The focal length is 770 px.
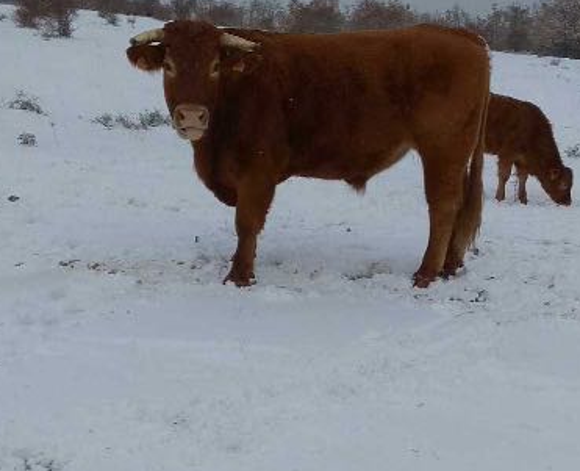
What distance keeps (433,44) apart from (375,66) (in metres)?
0.47

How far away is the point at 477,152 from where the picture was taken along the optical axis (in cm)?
606

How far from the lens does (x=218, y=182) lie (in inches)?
230

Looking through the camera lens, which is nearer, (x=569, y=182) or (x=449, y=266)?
(x=449, y=266)

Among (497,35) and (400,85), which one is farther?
(497,35)

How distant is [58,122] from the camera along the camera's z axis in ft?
41.5

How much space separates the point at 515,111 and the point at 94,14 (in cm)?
1914

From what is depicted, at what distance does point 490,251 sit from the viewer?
6.63 metres

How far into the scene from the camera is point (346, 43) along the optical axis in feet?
19.2

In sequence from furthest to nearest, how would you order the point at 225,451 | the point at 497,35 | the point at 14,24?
1. the point at 497,35
2. the point at 14,24
3. the point at 225,451

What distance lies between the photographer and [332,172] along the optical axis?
5.93 metres

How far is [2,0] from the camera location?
101ft

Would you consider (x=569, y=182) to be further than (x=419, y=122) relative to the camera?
Yes

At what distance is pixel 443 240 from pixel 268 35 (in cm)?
207

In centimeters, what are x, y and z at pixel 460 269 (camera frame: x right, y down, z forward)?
(135, 27, 600)

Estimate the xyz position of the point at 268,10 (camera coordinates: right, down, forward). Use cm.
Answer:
(-117, -1230, 4213)

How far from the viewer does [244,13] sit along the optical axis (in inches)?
1566

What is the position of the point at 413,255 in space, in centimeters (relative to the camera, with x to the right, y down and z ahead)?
(105, 17, 646)

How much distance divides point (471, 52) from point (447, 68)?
0.24m

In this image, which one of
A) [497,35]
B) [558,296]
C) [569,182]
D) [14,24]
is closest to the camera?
[558,296]

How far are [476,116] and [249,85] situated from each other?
1714 millimetres

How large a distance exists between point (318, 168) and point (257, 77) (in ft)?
2.68

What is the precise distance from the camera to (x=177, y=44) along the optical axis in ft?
17.3
